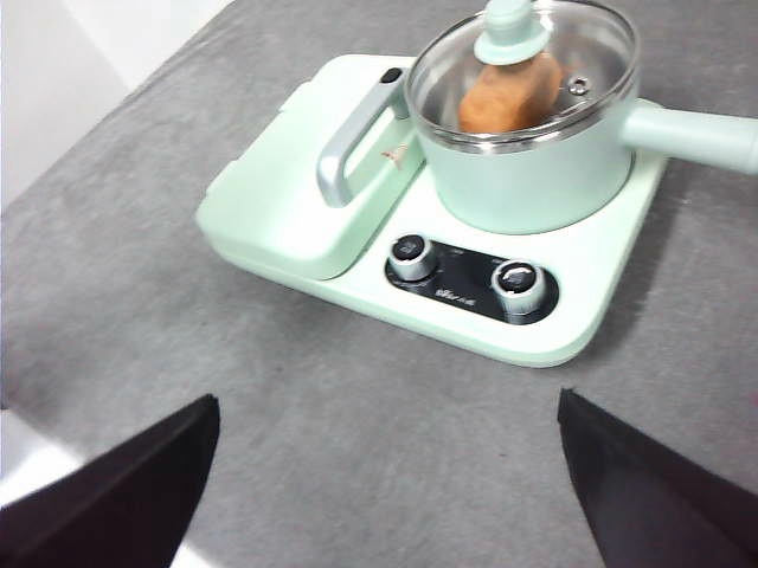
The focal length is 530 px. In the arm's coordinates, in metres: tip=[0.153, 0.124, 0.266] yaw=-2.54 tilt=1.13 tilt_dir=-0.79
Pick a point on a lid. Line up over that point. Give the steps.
Lid: at (527, 71)
Spot straight below the gripper: below the image
Gap right in the image ≈ 0.066 m
Gap up in the image ≈ 0.290 m
Image right, in the arm's axes = (cos(yaw), sin(yaw)) = (cos(-2.54), sin(-2.54)) = (-0.824, -0.566)
Image up, in the arm's axes = (-sin(yaw), cos(yaw)) = (0.566, -0.824)
Move = gap right · image right + gap up · image up = 0.066 · (-0.824, -0.566) + 0.290 · (0.566, -0.824) = (0.110, -0.276) m
New position = tip + move = (0.153, 0.124) + (0.110, -0.276) = (0.263, -0.152) m
Length of the move = √(0.110² + (-0.276)²) = 0.297 m
Lined up before moving (within 0.02 m)? 0.297 ≥ 0.02, so no
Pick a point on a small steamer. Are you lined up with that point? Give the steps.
Small steamer: at (522, 178)
Spot straight below the gripper: below the image
Gap right in the image ≈ 0.046 m
Gap up in the image ≈ 0.226 m
Image right, in the arm's axes = (cos(yaw), sin(yaw)) = (cos(-2.54), sin(-2.54)) = (-0.824, -0.566)
Image up, in the arm's axes = (-sin(yaw), cos(yaw)) = (0.566, -0.824)
Move = gap right · image right + gap up · image up = 0.046 · (-0.824, -0.566) + 0.226 · (0.566, -0.824) = (0.090, -0.212) m
New position = tip + move = (0.153, 0.124) + (0.090, -0.212) = (0.243, -0.088) m
Length of the move = √(0.090² + (-0.212)²) = 0.230 m
Lined up (within 0.02 m)? 0.230 ≥ 0.02, so no
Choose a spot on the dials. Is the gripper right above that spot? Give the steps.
Dials: at (411, 255)
Spot straight below the gripper: below the image
Gap right in the image ≈ -0.043 m
Gap up in the image ≈ 0.217 m
Image right, in the arm's axes = (cos(yaw), sin(yaw)) = (cos(-2.54), sin(-2.54)) = (-0.824, -0.566)
Image up, in the arm's axes = (-sin(yaw), cos(yaw)) = (0.566, -0.824)
Move = gap right · image right + gap up · image up = -0.043 · (-0.824, -0.566) + 0.217 · (0.566, -0.824) = (0.158, -0.154) m
New position = tip + move = (0.153, 0.124) + (0.158, -0.154) = (0.311, -0.030) m
Length of the move = √(0.158² + (-0.154)²) = 0.221 m
Lined up (within 0.02 m)? 0.221 ≥ 0.02, so no
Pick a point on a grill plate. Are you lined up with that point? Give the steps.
Grill plate: at (278, 206)
Spot straight below the gripper: below the image
Gap right in the image ≈ -0.151 m
Gap up in the image ≈ 0.288 m
Image right, in the arm's axes = (cos(yaw), sin(yaw)) = (cos(-2.54), sin(-2.54)) = (-0.824, -0.566)
Image up, in the arm's axes = (-sin(yaw), cos(yaw)) = (0.566, -0.824)
Move = gap right · image right + gap up · image up = -0.151 · (-0.824, -0.566) + 0.288 · (0.566, -0.824) = (0.287, -0.152) m
New position = tip + move = (0.153, 0.124) + (0.287, -0.152) = (0.440, -0.028) m
Length of the move = √(0.287² + (-0.152)²) = 0.325 m
Lined up (within 0.02 m)? 0.325 ≥ 0.02, so no
